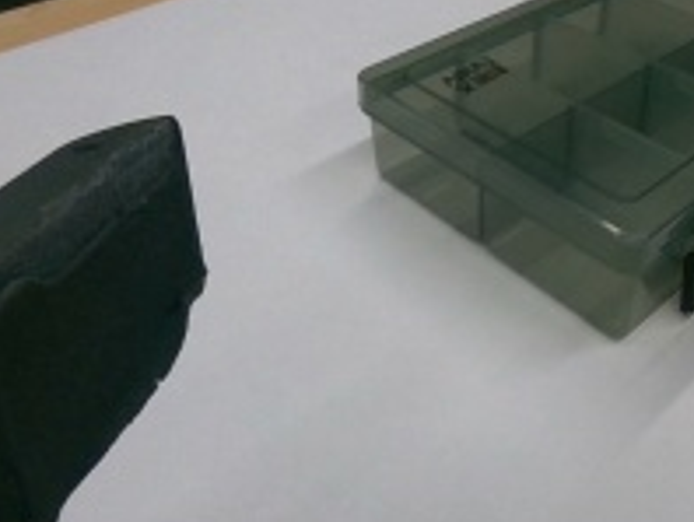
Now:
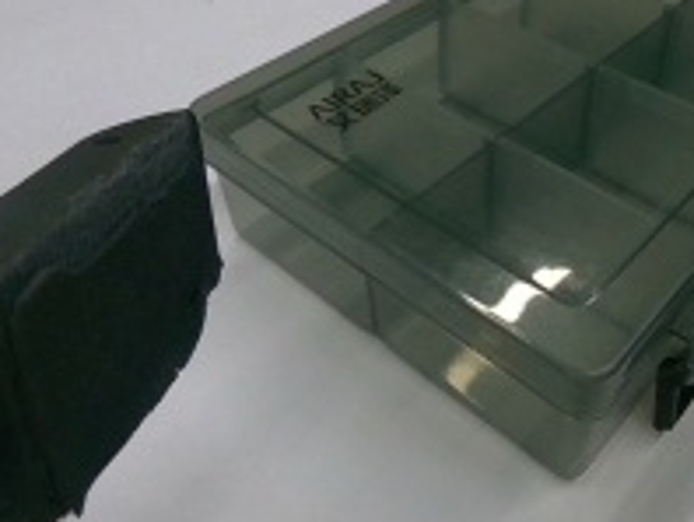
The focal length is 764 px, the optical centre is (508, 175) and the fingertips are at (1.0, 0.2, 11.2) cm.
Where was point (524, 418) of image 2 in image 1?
[591, 298]
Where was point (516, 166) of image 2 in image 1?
[589, 122]
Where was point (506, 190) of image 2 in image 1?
[580, 137]
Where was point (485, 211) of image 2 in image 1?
[565, 149]
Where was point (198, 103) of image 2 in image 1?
[363, 73]
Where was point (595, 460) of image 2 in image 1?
[637, 327]
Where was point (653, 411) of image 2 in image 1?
[680, 297]
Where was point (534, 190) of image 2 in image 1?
[600, 138]
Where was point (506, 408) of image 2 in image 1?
[578, 288]
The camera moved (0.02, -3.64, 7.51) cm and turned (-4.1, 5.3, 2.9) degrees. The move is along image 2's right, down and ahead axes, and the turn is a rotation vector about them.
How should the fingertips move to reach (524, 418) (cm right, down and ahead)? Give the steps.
Same point in image 1: (591, 298)
Lens distortion: small
Corrected for the turn = (591, 298) rotated by (4.1, -5.3, -2.9) degrees = (524, 239)
Shift in y = 239 - 418 = -179 px
Pixels from centre = 239 - 175 = 64 px
Depth = (focal length · move down - pixels from centre · move ahead) / shift = (764 · (-3.64) - 64 · 7.51) / (-179) = (-2780.96 - 480.64) / (-179) = -3261.6 / (-179) = 18.2 cm
Right of the camera = (x - centre x) · depth / focal length = (524 - 508) · 18.2 / 764 = 0.4 cm
Down from the camera = (y - centre y) · depth / focal length = (418 - 175) · 18.2 / 764 = 5.8 cm
From the fingertips = (right, down, depth) - fingertips = (0.4, 5.8, 18.2) - (1.0, 0.2, 11.2) = (-0.6, 5.6, 7.0) cm
If I closed now, would that point be between the fingertips? no
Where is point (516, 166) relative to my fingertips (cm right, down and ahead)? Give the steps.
Same point in image 1: (589, 122)
Lens distortion: small
Corrected for the turn = (589, 122) rotated by (4.1, -5.3, -2.9) degrees = (514, 65)
Shift in y = 65 - 166 = -101 px
Pixels from centre = 65 - 175 = -110 px
Depth = (focal length · move down - pixels from centre · move ahead) / shift = (764 · (-3.64) - (-110) · 7.51) / (-101) = (-2780.96 - (-826.1)) / (-101) = -1954.86 / (-101) = 19.4 cm
Right of the camera = (x - centre x) · depth / focal length = (516 - 508) · 19.4 / 764 = 0.2 cm
Down from the camera = (y - centre y) · depth / focal length = (166 - 175) · 19.4 / 764 = -0.2 cm
From the fingertips = (right, down, depth) - fingertips = (0.2, -0.2, 19.4) - (1.0, 0.2, 11.2) = (-0.8, -0.4, 8.2) cm
If I closed now, would that point be between the fingertips? no
